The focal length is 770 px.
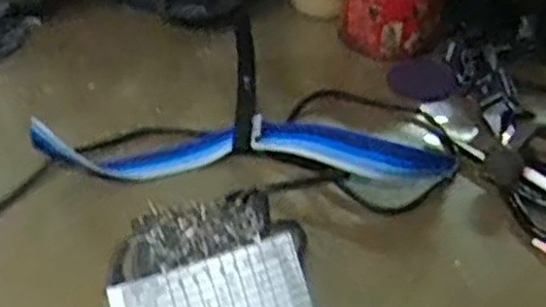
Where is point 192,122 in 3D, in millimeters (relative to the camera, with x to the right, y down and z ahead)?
(-72, -27, 695)

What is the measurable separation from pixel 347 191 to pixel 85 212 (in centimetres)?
20.7

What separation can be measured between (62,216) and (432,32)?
0.448 meters

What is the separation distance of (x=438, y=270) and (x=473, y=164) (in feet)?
0.441

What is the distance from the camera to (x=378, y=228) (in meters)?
0.600

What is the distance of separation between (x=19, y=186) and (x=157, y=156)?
0.114 m

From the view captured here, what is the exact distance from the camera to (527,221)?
0.619m

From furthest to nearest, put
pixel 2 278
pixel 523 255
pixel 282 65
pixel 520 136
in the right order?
pixel 282 65, pixel 520 136, pixel 523 255, pixel 2 278

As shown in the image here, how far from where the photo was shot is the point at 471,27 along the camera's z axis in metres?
0.836

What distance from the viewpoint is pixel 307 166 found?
63.8cm

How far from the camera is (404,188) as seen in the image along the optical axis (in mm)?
610

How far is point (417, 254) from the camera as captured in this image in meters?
0.580

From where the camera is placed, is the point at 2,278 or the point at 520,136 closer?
the point at 2,278

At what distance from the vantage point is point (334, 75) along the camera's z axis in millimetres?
888

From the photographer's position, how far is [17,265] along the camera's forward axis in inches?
20.98

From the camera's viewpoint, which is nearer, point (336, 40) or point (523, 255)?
point (523, 255)

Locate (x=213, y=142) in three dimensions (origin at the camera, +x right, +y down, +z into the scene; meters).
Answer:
(-0.052, -0.009, 0.666)

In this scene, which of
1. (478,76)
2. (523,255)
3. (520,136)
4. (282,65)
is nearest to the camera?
(523,255)

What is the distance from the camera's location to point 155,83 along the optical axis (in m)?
0.765

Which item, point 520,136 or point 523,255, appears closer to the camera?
point 523,255

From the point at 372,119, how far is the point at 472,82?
0.116m

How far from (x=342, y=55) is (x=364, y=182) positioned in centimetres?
27.4

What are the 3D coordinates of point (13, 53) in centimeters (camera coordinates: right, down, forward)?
(-26.3, -10.1, 78.2)
